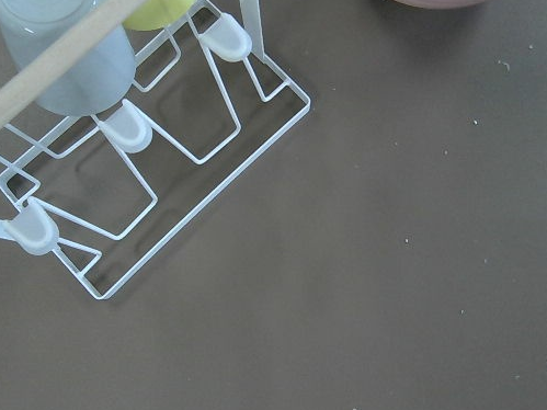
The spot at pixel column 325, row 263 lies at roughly 39.5 centimeters from the camera.
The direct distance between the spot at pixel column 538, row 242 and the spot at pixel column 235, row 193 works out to 23.6 centimeters.
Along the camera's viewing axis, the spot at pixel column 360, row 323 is 38.7 centimeters out.
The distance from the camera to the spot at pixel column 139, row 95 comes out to 41.9 centimeters.
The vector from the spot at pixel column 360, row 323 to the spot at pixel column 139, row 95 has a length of 25.4 centimeters.
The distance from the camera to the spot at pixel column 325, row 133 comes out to 41.2 centimeters.
